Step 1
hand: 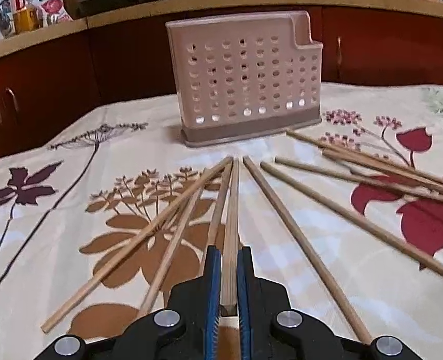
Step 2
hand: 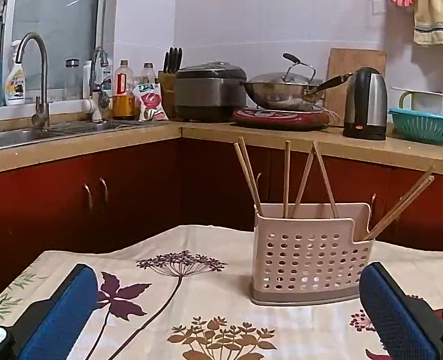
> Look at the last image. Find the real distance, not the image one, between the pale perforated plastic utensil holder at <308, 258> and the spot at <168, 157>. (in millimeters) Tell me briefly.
Best guess: 763 millimetres.
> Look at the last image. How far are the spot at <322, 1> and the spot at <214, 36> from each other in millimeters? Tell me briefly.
Approximately 620 millimetres.
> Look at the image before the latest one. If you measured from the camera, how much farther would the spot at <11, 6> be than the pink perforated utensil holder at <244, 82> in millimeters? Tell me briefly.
Estimated 590 millimetres.
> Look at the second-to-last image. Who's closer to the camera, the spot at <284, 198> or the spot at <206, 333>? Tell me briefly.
Going with the spot at <206, 333>.
